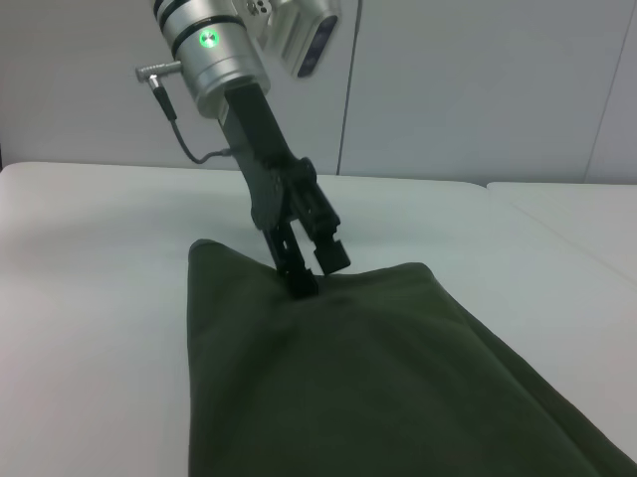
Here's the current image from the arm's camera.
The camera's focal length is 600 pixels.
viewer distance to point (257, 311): 16.1 inches
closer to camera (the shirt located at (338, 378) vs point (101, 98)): the shirt located at (338, 378)
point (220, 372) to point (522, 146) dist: 26.2 inches
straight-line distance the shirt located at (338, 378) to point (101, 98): 20.1 inches
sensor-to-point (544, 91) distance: 33.3 inches
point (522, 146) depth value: 34.5 inches
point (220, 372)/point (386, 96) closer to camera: point (220, 372)
